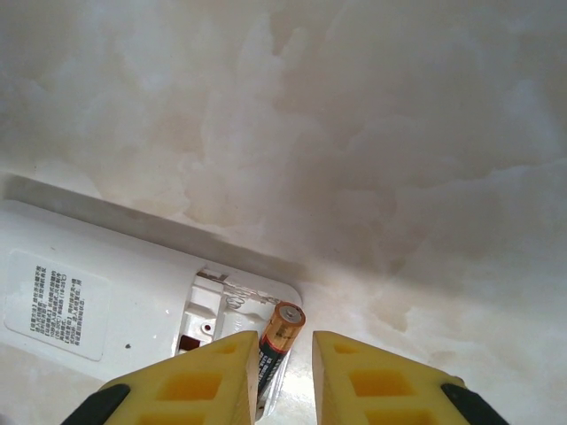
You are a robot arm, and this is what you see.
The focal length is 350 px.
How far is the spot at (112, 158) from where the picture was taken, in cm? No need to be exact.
13 cm
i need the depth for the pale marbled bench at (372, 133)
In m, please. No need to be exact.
0.11 m
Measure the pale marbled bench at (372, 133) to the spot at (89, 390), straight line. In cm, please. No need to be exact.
15 cm
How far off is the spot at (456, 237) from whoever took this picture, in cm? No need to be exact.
11 cm
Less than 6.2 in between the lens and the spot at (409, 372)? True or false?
true
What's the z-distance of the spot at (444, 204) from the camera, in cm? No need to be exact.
11 cm
